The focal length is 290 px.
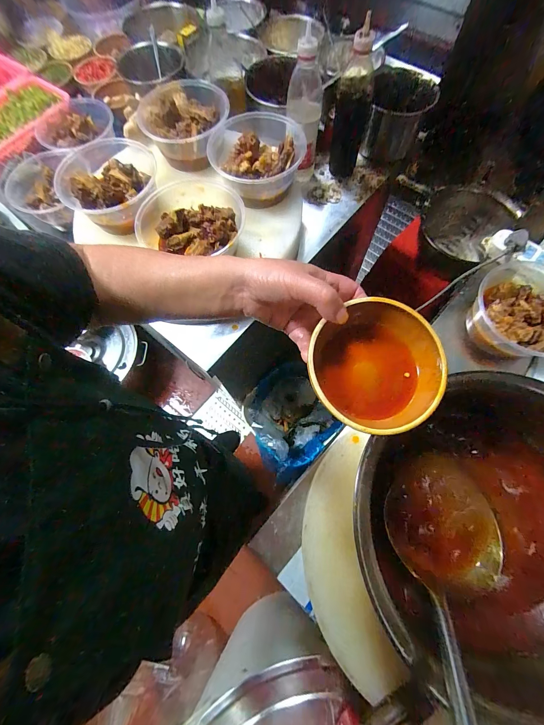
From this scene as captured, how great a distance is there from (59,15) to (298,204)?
1074mm

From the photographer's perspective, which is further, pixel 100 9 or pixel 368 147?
pixel 100 9

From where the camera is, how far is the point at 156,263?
295 mm

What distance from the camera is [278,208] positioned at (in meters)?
0.556

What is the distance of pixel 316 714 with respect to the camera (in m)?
0.498

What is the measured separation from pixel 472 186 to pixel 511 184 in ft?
0.320

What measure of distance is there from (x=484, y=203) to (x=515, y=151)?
140mm

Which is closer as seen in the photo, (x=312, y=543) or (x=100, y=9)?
(x=312, y=543)

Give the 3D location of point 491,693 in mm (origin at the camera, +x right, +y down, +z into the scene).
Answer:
(207, 313, 271)

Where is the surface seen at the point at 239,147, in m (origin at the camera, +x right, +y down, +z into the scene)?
(-0.060, -0.399, 0.532)

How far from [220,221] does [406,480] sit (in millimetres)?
465

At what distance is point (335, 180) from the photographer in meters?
0.670

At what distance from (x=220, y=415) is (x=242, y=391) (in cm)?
35.5

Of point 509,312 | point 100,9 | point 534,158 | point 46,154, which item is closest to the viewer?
point 509,312

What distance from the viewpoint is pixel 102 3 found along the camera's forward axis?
0.876 metres

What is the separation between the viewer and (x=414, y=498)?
359 millimetres

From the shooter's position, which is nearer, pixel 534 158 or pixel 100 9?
pixel 534 158

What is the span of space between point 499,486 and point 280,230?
0.508 m

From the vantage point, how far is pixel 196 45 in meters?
0.709

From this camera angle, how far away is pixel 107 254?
0.972 ft

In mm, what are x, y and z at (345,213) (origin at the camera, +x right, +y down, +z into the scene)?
(163, -332, 640)

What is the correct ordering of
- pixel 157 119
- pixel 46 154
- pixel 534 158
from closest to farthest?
1. pixel 157 119
2. pixel 46 154
3. pixel 534 158

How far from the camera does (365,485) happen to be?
0.380 metres
